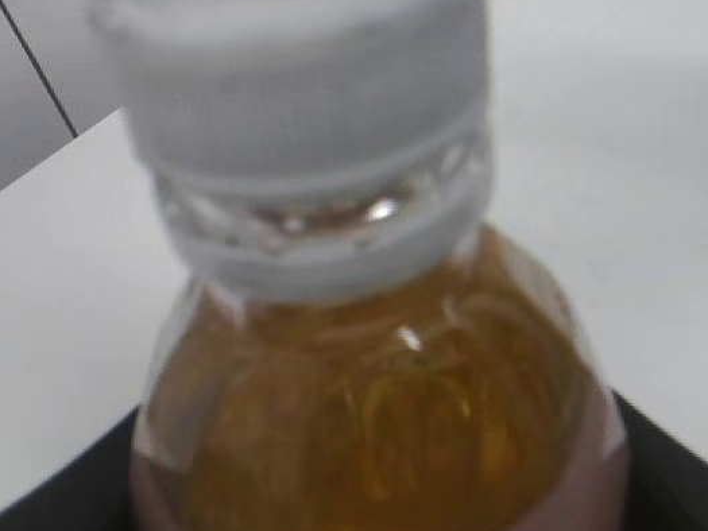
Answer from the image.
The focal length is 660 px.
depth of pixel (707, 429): 23.0 cm.
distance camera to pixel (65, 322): 32.7 cm.
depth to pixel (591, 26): 41.6 cm.
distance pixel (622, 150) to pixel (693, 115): 4.6 cm.
